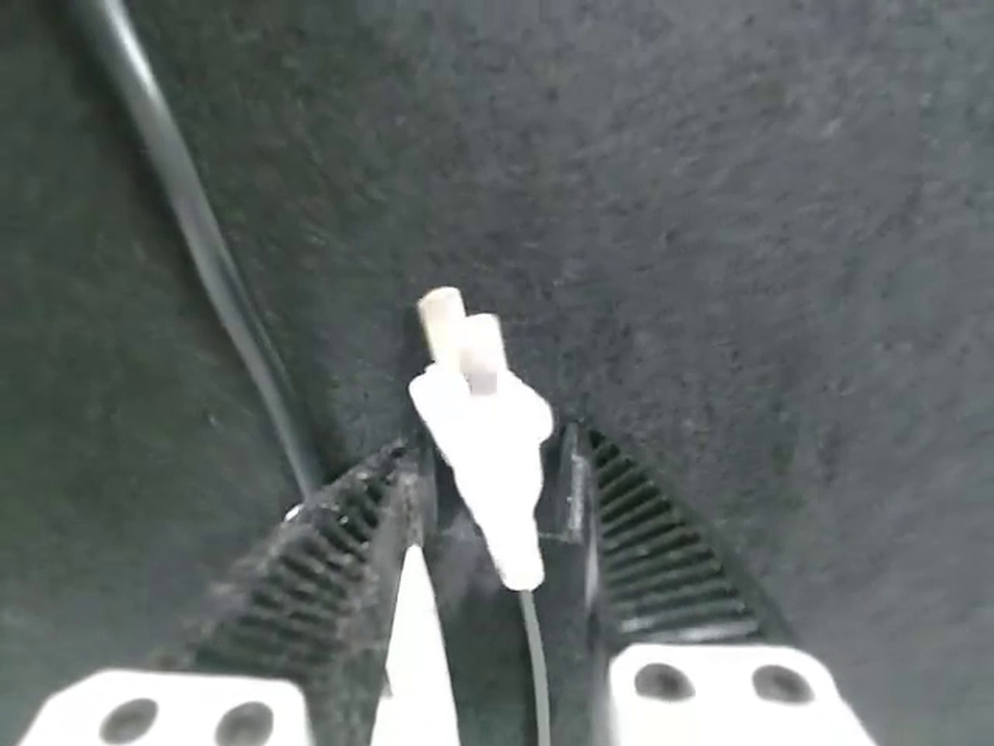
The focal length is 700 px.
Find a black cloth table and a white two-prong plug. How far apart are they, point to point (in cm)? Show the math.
Black cloth table: pixel (777, 204), depth ≈ 10.9 cm
White two-prong plug: pixel (485, 434), depth ≈ 11.3 cm
Difference in the image plane ≈ 5.8 cm
Depth difference = 11.3 − 10.9 = 0.4 cm
Distance = √(difference in the image plane² + depth difference²) = √(5.8² + 0.4²) = 5.8 cm
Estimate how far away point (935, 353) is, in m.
0.12
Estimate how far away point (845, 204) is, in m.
0.11
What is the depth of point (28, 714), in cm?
12.4
